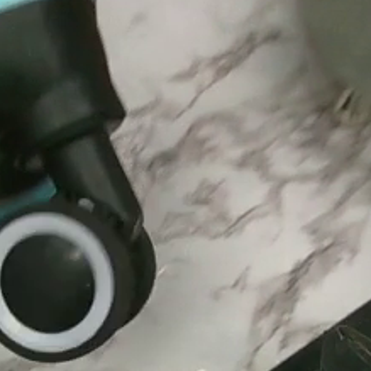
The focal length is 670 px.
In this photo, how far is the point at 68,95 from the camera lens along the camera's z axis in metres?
0.225

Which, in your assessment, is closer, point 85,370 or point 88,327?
point 88,327

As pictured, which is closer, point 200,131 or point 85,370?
point 85,370

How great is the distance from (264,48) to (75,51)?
308 mm

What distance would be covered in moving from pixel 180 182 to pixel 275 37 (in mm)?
145

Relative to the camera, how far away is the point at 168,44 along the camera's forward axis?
488 millimetres

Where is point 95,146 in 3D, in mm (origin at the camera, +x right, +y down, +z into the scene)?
(-31, -13, 232)

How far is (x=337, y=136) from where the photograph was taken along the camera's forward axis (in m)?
0.510

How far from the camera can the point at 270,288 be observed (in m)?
0.451

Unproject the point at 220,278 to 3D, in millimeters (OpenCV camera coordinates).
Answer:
(24, 63, 441)

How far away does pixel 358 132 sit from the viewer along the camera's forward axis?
0.517 metres

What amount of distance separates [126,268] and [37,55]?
75 millimetres

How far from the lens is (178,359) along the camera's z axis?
1.358ft

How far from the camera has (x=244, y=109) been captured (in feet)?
1.610

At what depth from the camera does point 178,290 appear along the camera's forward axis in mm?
429

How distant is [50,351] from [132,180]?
23.5cm

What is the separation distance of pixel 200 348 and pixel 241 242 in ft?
0.258

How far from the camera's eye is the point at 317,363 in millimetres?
444

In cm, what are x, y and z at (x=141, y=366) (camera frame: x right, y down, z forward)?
(-2.8, 11.3, 40.5)

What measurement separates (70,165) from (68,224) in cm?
2.4

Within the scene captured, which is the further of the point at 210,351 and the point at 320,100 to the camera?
the point at 320,100

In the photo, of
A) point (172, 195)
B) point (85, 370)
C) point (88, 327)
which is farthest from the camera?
point (172, 195)

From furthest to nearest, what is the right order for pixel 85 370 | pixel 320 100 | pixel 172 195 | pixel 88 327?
pixel 320 100
pixel 172 195
pixel 85 370
pixel 88 327
